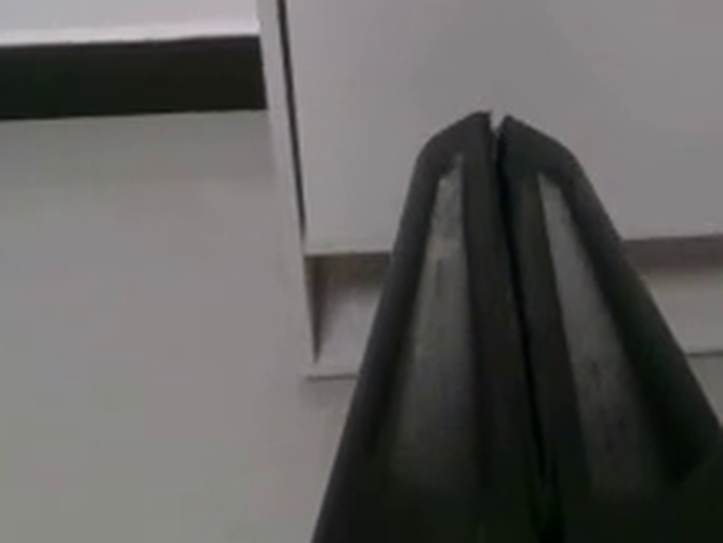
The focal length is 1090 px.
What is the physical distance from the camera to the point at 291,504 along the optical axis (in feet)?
1.882

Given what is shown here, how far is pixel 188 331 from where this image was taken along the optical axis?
0.630m

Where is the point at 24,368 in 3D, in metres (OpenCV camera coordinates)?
(-0.189, 0.053, 0.618)

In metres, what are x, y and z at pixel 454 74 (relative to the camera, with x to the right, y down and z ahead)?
(0.037, -0.080, 0.433)

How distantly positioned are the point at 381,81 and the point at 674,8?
0.119m

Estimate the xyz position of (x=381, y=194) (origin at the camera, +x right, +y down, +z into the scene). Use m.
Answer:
(0.009, -0.035, 0.484)

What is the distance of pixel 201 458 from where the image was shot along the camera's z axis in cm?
58.9

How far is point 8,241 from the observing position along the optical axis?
663 mm

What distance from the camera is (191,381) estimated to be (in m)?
0.614

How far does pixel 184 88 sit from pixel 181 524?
11.16 inches

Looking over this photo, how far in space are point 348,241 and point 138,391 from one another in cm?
17.4

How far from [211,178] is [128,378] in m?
0.143

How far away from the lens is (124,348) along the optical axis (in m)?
0.624

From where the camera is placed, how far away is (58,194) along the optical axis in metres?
0.682

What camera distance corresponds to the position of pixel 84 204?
67.9 cm

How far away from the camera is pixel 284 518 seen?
0.570 m
